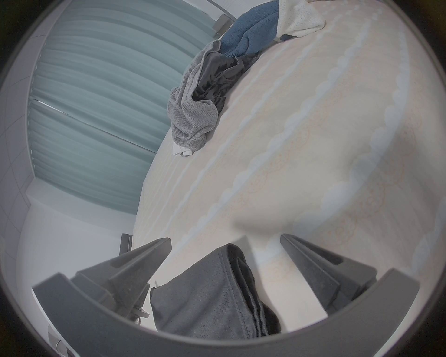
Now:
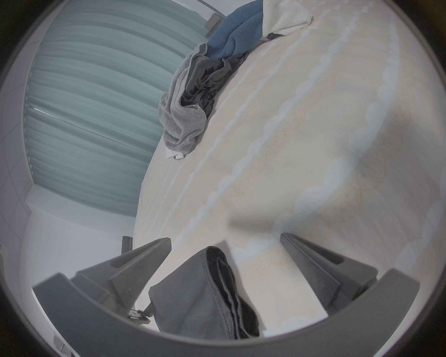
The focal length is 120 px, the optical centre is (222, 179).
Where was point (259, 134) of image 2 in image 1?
[279, 130]
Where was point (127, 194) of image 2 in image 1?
[128, 192]
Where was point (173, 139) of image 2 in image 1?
[182, 134]
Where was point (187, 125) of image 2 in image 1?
[199, 120]
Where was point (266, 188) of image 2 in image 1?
[290, 185]
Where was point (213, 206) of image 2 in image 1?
[227, 203]
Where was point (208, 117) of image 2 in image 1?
[219, 114]
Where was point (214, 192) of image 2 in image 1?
[229, 189]
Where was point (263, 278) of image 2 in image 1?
[286, 279]
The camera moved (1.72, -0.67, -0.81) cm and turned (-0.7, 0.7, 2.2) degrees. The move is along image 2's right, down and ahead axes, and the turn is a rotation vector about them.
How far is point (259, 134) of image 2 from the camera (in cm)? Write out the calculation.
Same point in image 1: (279, 130)
Lens distortion: too large to triangulate
Estimated depth ≈ 12.4 cm
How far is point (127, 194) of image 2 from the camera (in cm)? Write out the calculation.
Same point in image 1: (128, 192)
Lens distortion: too large to triangulate
Estimated depth ≈ 173.0 cm
